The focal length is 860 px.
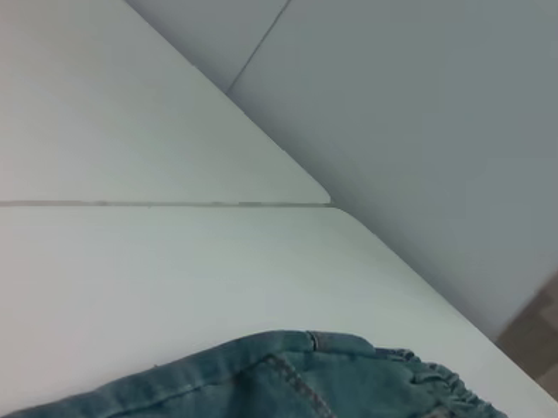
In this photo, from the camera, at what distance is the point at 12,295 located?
41.6 cm

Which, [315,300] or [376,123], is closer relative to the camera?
[315,300]

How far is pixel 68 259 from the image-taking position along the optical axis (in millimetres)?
474

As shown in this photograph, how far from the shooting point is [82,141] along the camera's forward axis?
61.2 centimetres

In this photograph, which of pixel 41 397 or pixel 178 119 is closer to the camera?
pixel 41 397

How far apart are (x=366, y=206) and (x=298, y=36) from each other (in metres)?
0.20

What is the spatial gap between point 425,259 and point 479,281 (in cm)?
5.7

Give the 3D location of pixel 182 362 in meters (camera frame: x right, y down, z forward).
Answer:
(-0.045, 0.072, 0.405)

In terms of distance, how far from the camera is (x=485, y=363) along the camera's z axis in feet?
2.44

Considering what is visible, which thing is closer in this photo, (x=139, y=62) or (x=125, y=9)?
(x=139, y=62)

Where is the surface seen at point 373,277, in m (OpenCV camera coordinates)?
(0.082, 0.060, 0.750)

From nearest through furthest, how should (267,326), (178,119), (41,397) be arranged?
(41,397) → (267,326) → (178,119)

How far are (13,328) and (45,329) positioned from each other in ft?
0.06

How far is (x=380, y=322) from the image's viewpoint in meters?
0.67

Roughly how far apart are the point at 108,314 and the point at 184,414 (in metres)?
0.09

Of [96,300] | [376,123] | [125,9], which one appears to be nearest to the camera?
[96,300]

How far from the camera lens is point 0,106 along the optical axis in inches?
22.75

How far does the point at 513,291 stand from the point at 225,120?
0.33 m

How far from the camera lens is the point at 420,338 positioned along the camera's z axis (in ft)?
2.29

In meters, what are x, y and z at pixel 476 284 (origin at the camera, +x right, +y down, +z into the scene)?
(0.190, 0.073, 0.834)

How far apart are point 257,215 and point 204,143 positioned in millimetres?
105

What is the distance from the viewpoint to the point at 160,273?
524mm

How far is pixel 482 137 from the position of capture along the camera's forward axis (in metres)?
0.83
